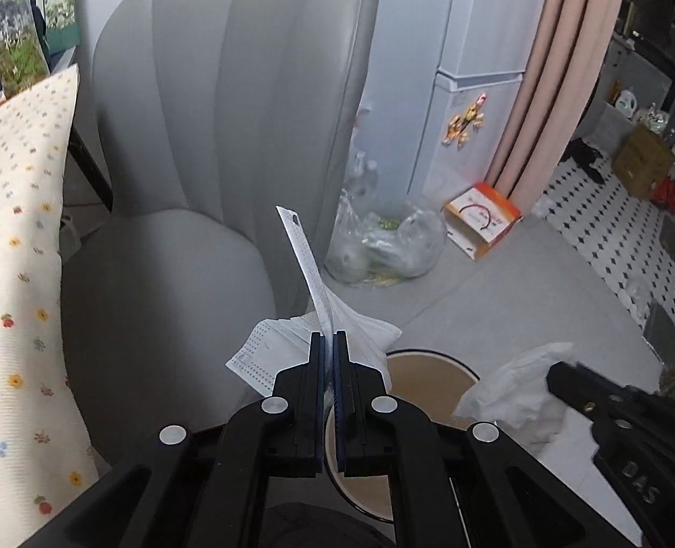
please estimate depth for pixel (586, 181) 148 centimeters
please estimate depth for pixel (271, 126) 32 centimeters
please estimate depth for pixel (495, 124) 91 centimeters
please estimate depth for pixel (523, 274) 104 centimeters
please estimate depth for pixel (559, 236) 118 centimeters
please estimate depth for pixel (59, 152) 19 centimeters
